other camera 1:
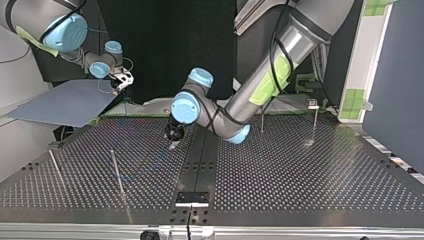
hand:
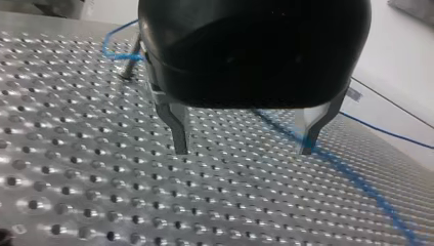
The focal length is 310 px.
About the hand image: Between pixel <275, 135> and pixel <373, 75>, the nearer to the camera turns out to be pixel <275, 135>.
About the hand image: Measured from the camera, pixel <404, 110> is 102.9 cm away.
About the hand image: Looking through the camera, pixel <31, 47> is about 29.6 cm away.
